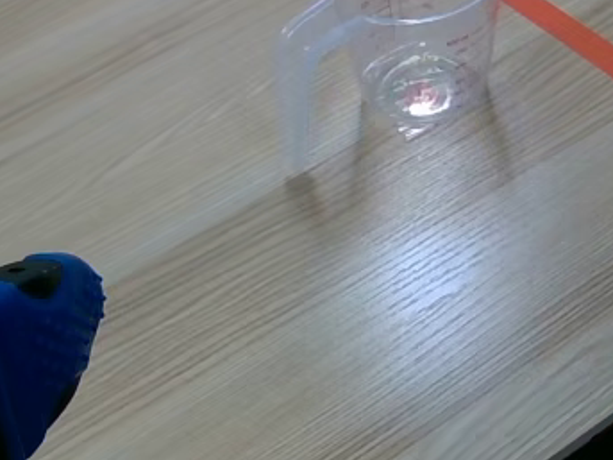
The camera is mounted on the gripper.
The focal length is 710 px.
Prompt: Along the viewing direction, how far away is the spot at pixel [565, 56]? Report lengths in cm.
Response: Close to 41.2 centimetres.

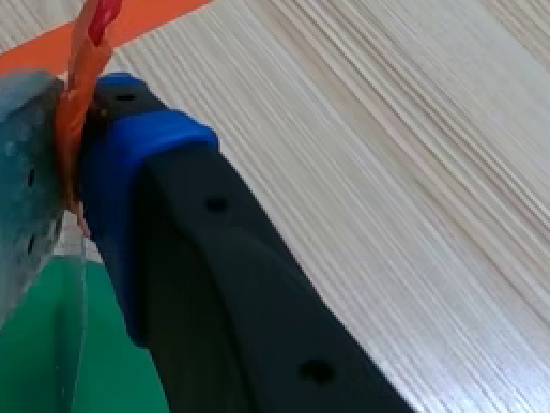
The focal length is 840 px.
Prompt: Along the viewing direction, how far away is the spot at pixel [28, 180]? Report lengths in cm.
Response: Close to 11.4 centimetres.

